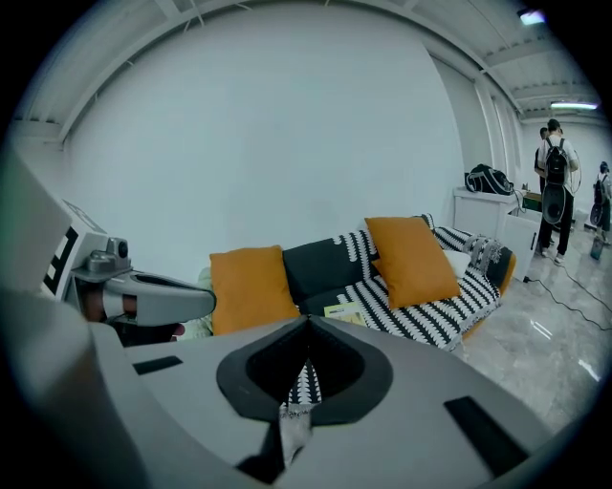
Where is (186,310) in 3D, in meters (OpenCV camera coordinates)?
(-0.116, 0.062, 0.107)

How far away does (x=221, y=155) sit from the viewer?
2.113 feet

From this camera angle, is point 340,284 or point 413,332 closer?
point 413,332

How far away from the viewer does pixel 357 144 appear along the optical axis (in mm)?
726

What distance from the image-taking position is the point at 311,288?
2.688 ft

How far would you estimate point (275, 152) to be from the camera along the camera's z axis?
686 millimetres

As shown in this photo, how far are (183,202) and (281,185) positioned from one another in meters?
0.60

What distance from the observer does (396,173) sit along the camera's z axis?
80.4cm

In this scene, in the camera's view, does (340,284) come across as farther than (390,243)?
Yes

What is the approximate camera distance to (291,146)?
0.69 m

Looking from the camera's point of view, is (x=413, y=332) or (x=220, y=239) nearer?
(x=413, y=332)

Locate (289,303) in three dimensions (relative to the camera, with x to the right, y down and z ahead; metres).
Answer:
(-0.084, 0.242, 0.580)

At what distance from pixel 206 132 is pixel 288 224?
72.8cm

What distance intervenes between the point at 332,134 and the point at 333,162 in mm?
170

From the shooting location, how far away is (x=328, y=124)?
67.4cm

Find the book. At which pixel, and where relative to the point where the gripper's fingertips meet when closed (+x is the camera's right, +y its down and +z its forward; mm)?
[343, 312], offset (161, 250, 503)

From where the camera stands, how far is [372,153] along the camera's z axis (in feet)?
2.47

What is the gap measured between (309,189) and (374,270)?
24.34 inches
